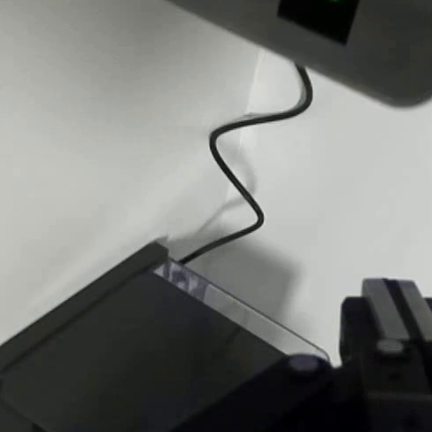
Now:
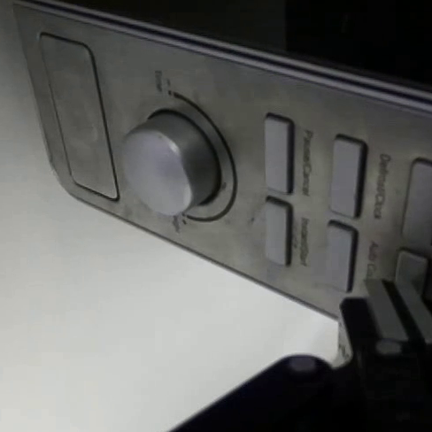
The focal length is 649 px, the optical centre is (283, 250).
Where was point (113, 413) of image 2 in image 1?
out of view
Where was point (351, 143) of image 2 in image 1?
out of view
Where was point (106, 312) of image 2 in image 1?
out of view
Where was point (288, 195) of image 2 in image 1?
out of view
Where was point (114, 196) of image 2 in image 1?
out of view
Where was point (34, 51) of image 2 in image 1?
out of view
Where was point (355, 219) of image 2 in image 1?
out of view
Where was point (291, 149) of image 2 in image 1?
out of view
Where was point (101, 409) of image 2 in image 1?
out of view
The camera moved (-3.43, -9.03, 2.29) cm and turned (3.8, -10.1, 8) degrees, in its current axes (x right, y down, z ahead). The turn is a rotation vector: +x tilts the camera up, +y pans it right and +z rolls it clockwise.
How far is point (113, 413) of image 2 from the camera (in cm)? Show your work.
In image 1: out of view, so can't triangulate
Estimated depth ≈ 38.4 cm
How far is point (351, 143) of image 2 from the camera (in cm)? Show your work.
In image 1: out of view, so can't triangulate
Estimated depth ≈ 16.3 cm
